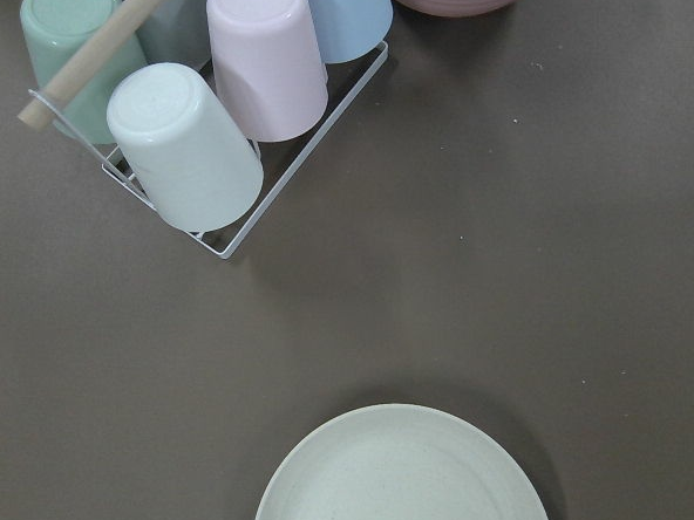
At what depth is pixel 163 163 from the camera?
0.295 metres

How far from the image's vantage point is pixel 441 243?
16.98 inches

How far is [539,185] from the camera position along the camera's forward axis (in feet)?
1.442

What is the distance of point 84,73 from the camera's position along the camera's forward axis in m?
0.283

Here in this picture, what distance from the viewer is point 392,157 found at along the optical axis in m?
0.451

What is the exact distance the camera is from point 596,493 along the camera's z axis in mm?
382

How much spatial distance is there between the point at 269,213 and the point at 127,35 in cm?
18.1

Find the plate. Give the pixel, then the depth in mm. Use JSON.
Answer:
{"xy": [403, 481], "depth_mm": 385}

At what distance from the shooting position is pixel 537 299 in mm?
417

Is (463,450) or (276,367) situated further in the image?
(276,367)

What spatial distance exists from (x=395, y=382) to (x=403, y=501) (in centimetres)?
8.3

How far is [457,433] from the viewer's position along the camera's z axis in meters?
0.379

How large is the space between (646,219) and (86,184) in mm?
455

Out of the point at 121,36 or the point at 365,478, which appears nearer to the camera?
the point at 121,36

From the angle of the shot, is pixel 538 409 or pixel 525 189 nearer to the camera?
pixel 538 409

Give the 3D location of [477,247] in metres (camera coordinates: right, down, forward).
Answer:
(0.102, -0.010, 0.429)

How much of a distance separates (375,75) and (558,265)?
21.9 cm

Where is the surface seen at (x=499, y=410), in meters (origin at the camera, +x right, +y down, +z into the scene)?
(0.112, 0.110, 0.398)
